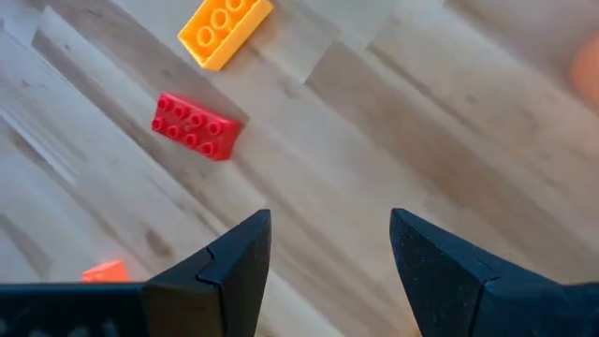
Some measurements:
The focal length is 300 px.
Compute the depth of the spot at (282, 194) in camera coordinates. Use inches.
9.3 in
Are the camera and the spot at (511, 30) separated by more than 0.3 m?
Nope
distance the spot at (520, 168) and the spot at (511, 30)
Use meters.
0.084 m
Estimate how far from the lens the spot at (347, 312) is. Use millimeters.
234 mm
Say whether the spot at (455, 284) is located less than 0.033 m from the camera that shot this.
Nope
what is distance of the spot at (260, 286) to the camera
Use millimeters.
90 mm
